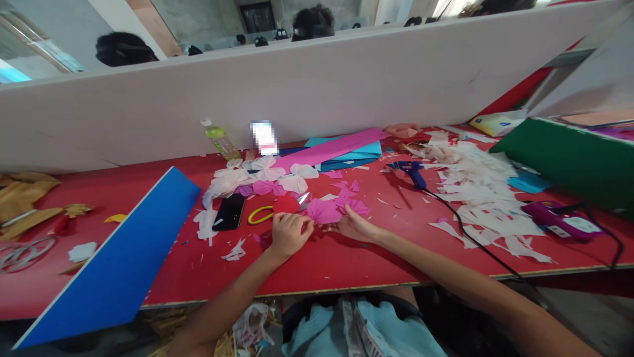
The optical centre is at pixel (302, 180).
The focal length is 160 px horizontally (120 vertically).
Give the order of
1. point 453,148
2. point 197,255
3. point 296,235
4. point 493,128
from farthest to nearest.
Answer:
point 493,128 → point 453,148 → point 197,255 → point 296,235

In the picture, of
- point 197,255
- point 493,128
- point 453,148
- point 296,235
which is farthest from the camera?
point 493,128

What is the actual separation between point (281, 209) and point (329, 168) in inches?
9.98

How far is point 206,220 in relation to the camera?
446 millimetres

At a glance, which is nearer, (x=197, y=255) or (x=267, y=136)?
(x=197, y=255)

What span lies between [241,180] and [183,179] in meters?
0.161

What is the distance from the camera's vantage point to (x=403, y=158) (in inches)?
22.15

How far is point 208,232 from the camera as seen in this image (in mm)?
419

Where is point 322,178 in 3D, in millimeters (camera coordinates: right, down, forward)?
(66, -9, 516)

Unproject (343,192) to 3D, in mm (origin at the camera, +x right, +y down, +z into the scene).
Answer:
(121, 49, 461)

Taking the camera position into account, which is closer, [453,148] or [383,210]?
[383,210]

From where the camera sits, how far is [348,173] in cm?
52.1

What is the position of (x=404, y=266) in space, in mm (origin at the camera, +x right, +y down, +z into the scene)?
(203, 226, 309)

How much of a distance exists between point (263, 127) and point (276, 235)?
1.570ft

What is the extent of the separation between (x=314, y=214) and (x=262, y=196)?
22.0 centimetres

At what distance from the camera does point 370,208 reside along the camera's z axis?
0.411 m

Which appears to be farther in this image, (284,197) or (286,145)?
(286,145)

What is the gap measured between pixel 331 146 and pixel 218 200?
1.549 ft

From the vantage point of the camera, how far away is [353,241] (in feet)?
1.158

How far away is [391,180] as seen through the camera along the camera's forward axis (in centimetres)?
48.1

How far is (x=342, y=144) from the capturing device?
59.4 centimetres

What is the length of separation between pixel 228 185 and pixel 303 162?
0.273 metres

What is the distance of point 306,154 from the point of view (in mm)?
585
